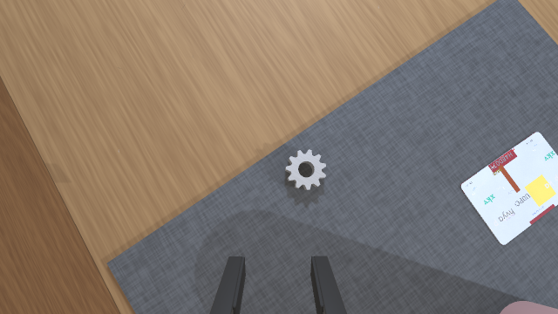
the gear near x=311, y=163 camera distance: 18.6 centimeters
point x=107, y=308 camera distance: 78.8 centimeters
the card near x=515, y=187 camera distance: 19.9 centimeters
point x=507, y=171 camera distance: 20.1 centimeters
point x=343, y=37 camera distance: 21.7 centimeters
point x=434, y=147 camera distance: 20.2 centimeters
